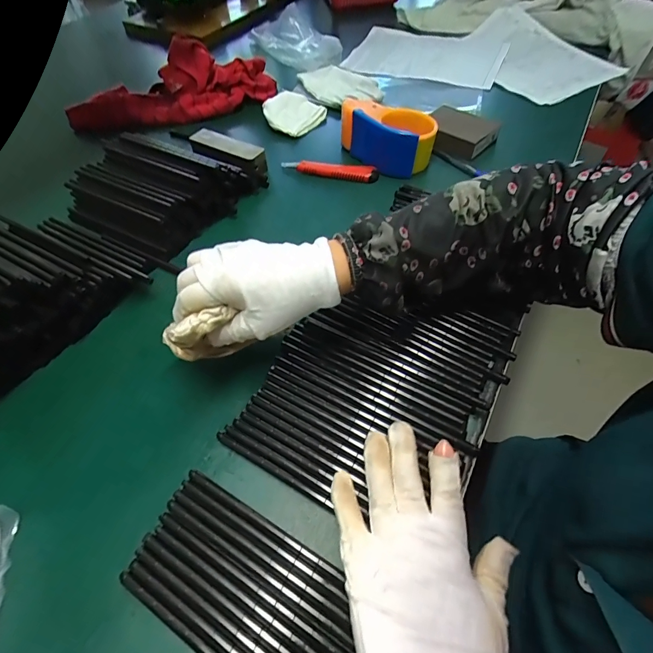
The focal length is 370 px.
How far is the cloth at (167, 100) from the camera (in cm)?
62.0
